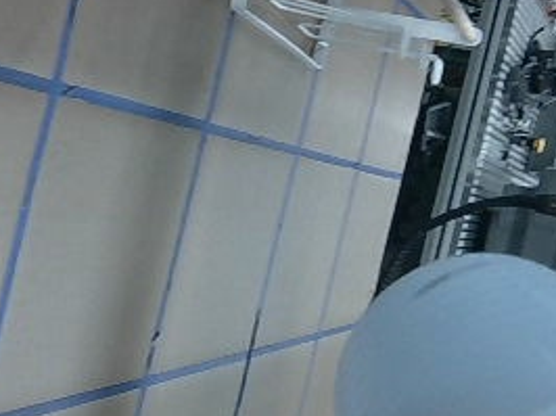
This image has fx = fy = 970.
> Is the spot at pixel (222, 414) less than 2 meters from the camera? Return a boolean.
true
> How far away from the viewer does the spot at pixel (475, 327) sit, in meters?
0.161 meters
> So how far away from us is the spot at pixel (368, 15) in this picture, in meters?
1.031 meters
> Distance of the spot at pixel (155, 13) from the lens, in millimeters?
759 millimeters
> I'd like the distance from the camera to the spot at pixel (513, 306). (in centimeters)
16.6 centimeters
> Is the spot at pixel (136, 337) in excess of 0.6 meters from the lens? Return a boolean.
true
